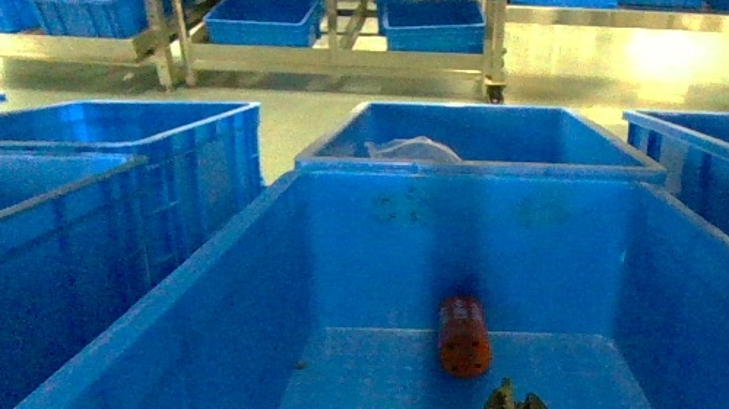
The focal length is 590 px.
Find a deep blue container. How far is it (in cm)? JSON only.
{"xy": [536, 142], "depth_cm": 97.2}
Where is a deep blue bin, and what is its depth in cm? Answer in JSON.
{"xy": [202, 176], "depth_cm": 75.5}
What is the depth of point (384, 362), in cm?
52.1
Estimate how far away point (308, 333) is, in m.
0.543
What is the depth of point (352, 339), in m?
0.548
